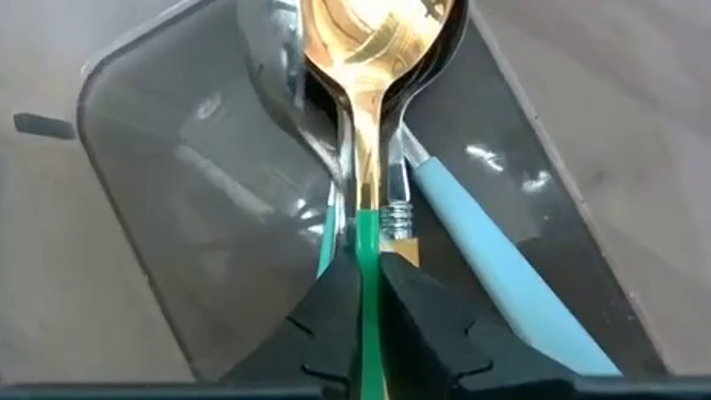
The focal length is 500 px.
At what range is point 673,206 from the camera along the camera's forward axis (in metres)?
0.139

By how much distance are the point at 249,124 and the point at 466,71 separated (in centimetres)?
6.5

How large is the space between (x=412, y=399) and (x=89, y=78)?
5.46 inches

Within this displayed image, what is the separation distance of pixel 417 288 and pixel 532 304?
0.137ft

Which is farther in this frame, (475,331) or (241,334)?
(241,334)

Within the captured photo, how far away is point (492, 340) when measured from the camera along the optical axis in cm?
7.1

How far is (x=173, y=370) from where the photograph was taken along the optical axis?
152mm

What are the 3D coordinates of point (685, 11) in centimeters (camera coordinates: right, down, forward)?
(8.9, -5.1, 13.8)

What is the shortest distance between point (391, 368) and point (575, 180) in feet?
0.262

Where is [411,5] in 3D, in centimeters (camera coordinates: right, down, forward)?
(1.2, -4.1, 10.5)

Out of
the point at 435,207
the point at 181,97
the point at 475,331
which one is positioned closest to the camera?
the point at 475,331

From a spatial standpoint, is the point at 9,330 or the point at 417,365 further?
the point at 9,330

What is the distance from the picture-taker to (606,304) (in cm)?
14.0

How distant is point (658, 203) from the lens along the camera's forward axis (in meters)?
0.139

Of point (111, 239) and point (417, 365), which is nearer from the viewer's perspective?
point (417, 365)

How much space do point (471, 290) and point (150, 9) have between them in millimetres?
129

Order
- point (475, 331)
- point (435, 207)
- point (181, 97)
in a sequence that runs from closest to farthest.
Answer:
point (475, 331) → point (435, 207) → point (181, 97)

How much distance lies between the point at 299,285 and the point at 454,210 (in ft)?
0.167

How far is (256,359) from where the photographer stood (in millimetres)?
64

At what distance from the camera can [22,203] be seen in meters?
0.157

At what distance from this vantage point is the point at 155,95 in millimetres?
153

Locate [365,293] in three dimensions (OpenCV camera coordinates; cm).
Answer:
(0.2, 1.6, 8.7)

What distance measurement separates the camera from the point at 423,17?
105mm
